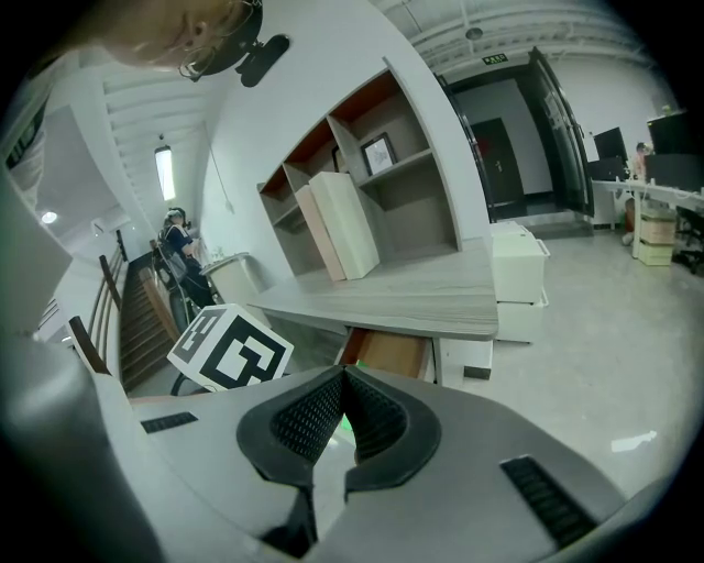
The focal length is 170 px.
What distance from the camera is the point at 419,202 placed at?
0.486m

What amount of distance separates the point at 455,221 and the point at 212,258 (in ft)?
7.264

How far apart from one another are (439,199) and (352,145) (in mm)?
333

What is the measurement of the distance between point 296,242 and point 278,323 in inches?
18.35

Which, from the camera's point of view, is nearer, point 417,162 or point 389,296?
point 389,296

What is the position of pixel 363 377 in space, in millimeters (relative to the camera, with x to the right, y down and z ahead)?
(7, 53, 86)

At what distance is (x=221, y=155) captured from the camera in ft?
3.457

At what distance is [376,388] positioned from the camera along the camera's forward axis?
2.85 inches

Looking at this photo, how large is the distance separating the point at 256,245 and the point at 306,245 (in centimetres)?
68.4

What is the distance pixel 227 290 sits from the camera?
114.3 centimetres

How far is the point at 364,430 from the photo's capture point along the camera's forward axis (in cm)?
7.4

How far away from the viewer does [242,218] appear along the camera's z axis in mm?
1251

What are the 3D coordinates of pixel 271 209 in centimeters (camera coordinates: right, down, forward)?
(-44.2, -40.9, 82.2)

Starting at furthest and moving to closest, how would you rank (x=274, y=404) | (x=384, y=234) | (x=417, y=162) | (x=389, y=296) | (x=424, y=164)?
(x=384, y=234), (x=424, y=164), (x=417, y=162), (x=389, y=296), (x=274, y=404)

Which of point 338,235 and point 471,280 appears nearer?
point 471,280

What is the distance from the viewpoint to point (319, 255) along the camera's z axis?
2.884 ft

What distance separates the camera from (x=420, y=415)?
0.049 metres
